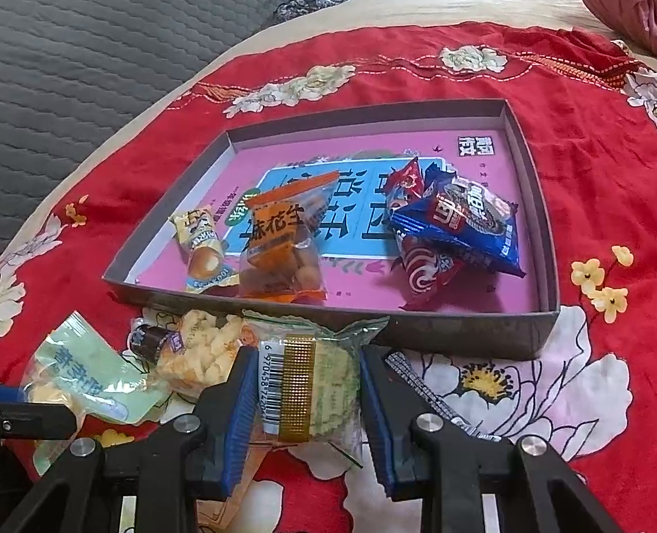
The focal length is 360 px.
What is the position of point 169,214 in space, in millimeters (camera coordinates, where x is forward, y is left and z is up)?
(306, 149, 49)

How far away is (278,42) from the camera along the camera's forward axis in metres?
0.742

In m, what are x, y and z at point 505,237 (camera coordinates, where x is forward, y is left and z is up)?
(0.159, -0.088, 0.014)

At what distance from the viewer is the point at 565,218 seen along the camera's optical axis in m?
0.193

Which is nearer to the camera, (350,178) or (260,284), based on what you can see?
(260,284)

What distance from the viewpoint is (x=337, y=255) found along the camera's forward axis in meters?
0.228

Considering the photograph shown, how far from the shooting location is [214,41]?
889mm

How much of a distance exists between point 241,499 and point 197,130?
0.482m

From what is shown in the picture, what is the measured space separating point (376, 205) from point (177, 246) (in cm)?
16.9

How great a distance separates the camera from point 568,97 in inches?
10.66

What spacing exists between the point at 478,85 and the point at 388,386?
0.368 m

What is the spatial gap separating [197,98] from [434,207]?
0.564 metres

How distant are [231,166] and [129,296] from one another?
18.8 centimetres

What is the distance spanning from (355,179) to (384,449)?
0.236m

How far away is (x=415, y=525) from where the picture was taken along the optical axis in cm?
11.3

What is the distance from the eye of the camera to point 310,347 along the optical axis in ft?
0.355

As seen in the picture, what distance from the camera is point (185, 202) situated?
0.320 meters

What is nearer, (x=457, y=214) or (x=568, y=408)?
(x=568, y=408)

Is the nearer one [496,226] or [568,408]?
[568,408]

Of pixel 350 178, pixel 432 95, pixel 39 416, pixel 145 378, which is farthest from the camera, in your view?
pixel 432 95

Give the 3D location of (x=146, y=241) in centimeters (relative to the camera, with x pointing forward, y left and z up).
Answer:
(28.1, 16.0, 2.2)

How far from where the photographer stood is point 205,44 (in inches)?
34.00

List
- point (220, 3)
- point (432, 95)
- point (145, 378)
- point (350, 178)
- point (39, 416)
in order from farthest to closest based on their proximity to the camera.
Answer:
point (220, 3) → point (432, 95) → point (350, 178) → point (145, 378) → point (39, 416)
